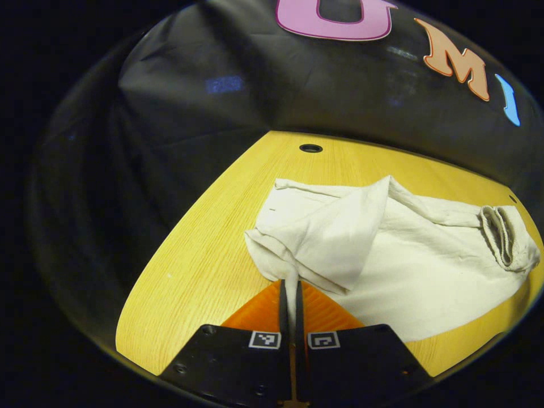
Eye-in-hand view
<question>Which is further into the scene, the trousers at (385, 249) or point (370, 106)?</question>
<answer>Point (370, 106).</answer>
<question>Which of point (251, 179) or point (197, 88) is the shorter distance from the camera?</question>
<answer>Point (251, 179).</answer>
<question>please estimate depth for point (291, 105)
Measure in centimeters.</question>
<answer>39.8cm.</answer>
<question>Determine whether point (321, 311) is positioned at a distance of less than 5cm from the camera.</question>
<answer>Nope.</answer>
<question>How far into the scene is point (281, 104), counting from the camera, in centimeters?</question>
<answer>40.0cm.</answer>
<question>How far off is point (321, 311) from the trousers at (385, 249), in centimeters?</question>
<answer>10.4cm.</answer>
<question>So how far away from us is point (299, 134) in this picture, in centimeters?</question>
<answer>45.9cm.</answer>
